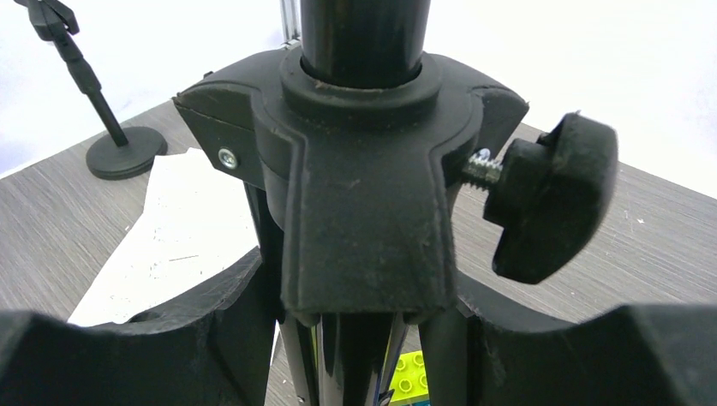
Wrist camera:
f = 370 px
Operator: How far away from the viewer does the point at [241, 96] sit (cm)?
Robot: 8.1 centimeters
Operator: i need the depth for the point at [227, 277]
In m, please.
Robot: 0.102 meters
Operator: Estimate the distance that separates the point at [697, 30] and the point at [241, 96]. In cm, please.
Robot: 57.9 centimeters
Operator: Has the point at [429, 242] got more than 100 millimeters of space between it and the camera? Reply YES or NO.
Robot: NO
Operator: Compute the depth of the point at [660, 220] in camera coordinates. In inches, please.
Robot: 18.3 inches
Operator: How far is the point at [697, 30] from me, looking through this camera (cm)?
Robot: 43.5 centimeters
